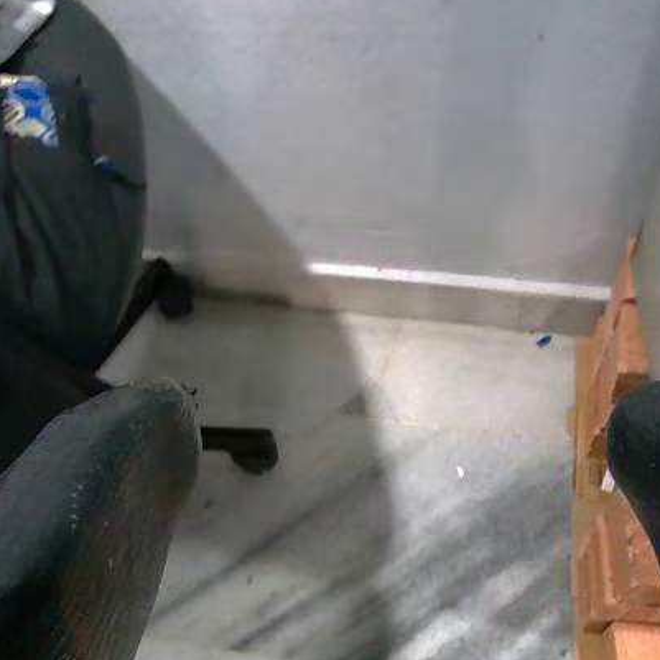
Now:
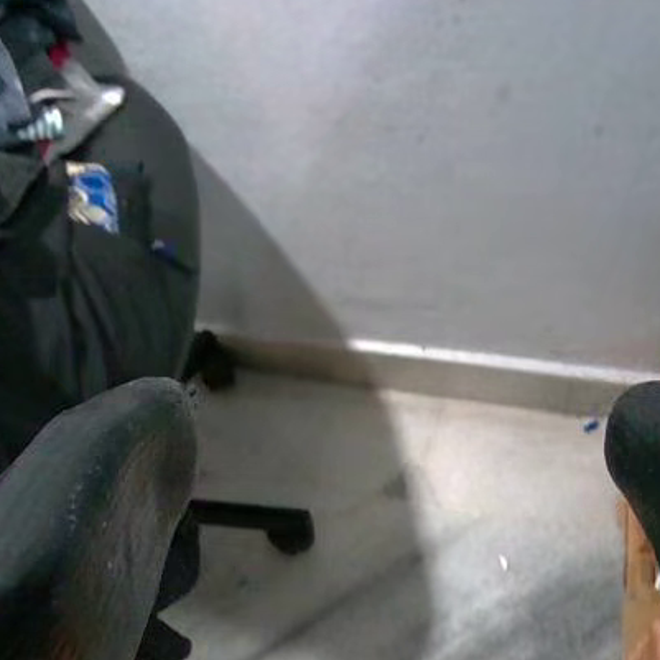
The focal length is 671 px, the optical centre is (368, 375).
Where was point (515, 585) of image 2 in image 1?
[472, 492]
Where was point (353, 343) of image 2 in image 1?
[309, 266]
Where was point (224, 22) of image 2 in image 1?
out of view
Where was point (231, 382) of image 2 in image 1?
[188, 310]
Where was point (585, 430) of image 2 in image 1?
[537, 344]
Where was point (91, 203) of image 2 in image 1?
[27, 116]
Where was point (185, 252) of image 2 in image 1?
[130, 168]
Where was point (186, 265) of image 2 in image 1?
[132, 181]
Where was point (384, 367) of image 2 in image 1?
[341, 289]
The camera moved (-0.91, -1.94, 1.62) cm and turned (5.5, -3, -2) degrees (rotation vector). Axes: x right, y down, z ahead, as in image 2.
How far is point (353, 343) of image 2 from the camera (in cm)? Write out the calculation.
Same point in image 1: (309, 266)
Lens distortion: small
Corrected for the turn = (309, 266) rotated by (-5.5, 3, 2) degrees = (347, 330)
Shift in y = 330 - 343 = -13 px
Pixels from centre = 330 - 375 = -45 px
Depth = (focal length * move down - pixels from centre * move ahead) / shift = (671 * (-1.94) - (-45) * 1.62) / (-13) = (-1301.74 - (-72.9)) / (-13) = -1228.84 / (-13) = 94.5 cm
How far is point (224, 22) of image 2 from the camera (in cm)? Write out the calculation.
Same point in image 1: out of view, so can't triangulate
Depth by eye ≈ 63.5 cm
